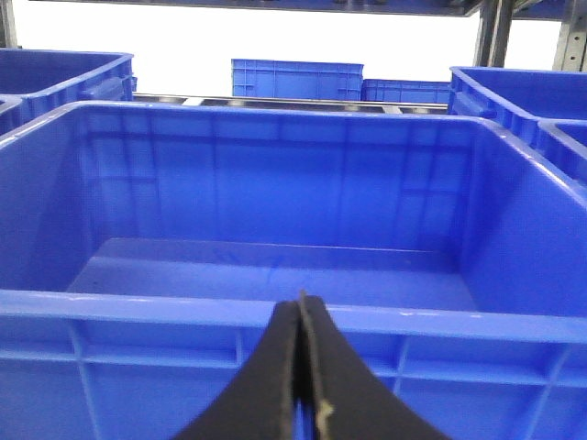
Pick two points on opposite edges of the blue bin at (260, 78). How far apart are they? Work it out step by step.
Physical size ≈ 42.6 cm
Edges: (232, 77), (361, 82)
Size in the image = √((361 − 232)² + (82 − 77)²) = 129 px
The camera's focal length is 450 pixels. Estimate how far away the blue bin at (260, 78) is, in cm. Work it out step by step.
Depth = focal length × physical size / size in the image = 450 × 42.6 / 129 = 148.6 cm
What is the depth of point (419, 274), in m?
0.489
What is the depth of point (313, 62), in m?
1.474
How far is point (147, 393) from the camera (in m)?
0.210
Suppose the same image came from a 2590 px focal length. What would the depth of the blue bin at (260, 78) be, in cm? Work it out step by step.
Depth = focal length × physical size / size in the image = 2590 × 42.6 / 129 = 855.3 cm
